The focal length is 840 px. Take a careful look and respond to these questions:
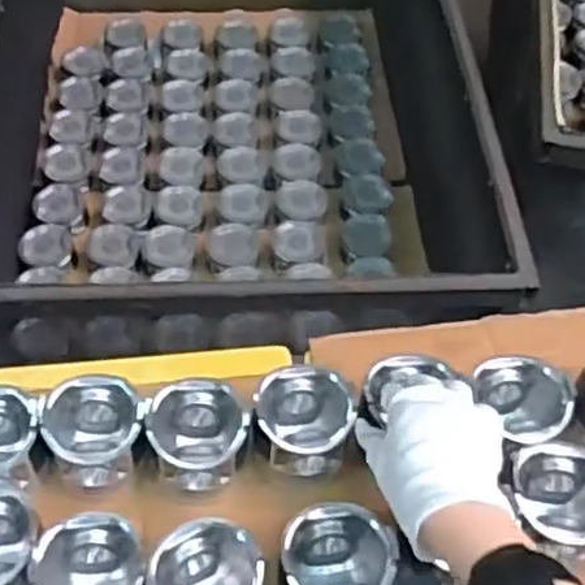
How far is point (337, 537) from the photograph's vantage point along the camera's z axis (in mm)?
657

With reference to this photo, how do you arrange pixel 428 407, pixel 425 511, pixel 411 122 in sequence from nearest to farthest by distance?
pixel 425 511, pixel 428 407, pixel 411 122

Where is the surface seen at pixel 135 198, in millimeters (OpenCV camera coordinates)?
(-283, -170, 1501)

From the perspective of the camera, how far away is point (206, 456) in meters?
0.683

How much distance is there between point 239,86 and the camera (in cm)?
168.7

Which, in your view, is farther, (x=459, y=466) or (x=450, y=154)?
(x=450, y=154)

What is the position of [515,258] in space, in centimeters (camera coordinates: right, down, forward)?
(26.7, -4.2, 104.0)

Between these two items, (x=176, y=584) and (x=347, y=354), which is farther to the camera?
(x=347, y=354)

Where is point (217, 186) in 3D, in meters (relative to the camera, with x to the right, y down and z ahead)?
(-0.139, -0.197, 1.554)

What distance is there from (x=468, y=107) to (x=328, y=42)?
2.141 ft

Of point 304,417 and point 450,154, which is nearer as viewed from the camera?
point 304,417

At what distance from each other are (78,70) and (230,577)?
4.091 ft

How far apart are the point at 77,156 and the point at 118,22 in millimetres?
342

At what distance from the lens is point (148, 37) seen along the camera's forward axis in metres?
1.721

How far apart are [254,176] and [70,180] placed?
0.337 metres

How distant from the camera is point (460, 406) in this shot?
62.5 cm

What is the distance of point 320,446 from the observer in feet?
2.255

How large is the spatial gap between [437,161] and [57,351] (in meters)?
0.703

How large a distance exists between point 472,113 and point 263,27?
738 millimetres

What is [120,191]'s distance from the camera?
150.4cm

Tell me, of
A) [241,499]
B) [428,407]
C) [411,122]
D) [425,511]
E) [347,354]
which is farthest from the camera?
[411,122]

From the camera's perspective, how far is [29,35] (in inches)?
67.88

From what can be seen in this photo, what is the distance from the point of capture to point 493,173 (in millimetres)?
1107
